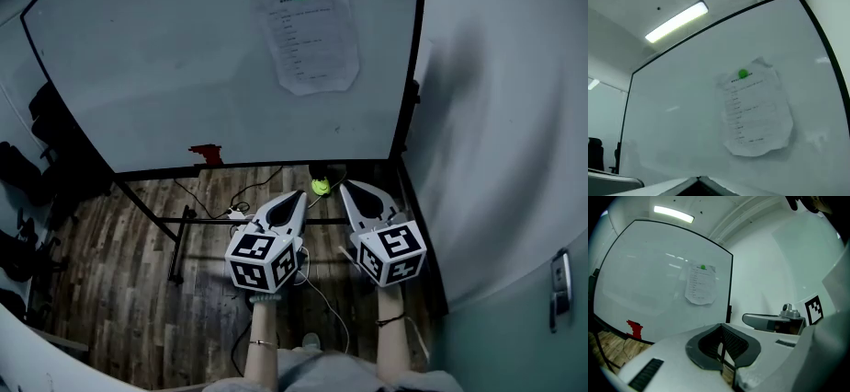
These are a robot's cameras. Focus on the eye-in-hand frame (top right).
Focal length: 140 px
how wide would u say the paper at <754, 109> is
around 209 millimeters
